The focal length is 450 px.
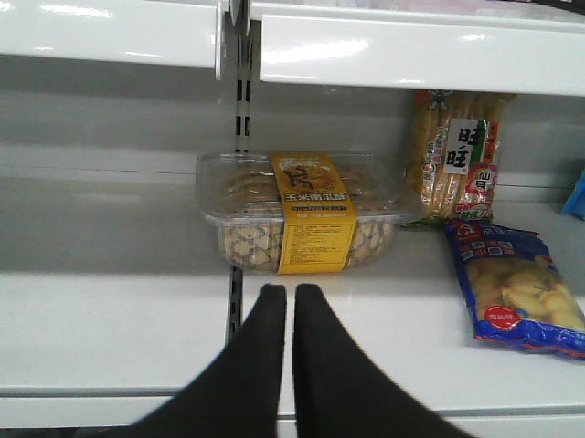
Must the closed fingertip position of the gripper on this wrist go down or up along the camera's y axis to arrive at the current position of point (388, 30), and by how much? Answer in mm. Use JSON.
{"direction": "up", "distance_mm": 110}

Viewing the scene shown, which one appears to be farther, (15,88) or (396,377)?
(15,88)

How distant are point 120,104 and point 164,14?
1.359ft

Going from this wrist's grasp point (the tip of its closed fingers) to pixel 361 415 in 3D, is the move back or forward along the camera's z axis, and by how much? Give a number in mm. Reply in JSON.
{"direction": "back", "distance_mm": 57}

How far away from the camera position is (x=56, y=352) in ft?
1.29

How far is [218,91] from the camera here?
1.937 ft

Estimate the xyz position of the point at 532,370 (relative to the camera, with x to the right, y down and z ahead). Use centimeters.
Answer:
(21.7, 15.1, 41.4)

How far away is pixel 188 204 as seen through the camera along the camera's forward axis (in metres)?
0.61

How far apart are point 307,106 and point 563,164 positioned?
40.4 centimetres

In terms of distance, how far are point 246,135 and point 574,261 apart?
45.5 cm

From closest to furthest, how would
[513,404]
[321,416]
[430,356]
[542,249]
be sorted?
[321,416] → [513,404] → [430,356] → [542,249]

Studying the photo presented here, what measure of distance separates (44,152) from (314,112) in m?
0.38

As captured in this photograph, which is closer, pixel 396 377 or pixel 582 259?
pixel 396 377

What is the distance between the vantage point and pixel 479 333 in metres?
0.42

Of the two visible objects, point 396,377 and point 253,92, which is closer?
point 396,377

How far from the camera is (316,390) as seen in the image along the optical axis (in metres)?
0.07

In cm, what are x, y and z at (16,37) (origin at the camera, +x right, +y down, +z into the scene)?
(-13.0, -7.9, 21.2)

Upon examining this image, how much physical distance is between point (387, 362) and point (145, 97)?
0.44 m

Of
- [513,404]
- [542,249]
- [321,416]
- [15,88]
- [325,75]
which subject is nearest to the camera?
[321,416]

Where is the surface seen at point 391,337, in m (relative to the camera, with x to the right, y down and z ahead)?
(0.095, 0.129, 0.438)

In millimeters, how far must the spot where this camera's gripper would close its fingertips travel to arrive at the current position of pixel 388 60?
138

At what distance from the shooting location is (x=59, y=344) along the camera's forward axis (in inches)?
15.85

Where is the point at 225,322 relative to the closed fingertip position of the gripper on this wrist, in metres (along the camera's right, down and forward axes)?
(-0.067, 0.085, 0.320)

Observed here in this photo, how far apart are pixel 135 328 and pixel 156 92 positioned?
0.31 m

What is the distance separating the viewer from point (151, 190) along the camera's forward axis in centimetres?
63.5

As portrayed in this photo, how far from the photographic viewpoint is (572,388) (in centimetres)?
39.9

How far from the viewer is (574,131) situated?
659 mm
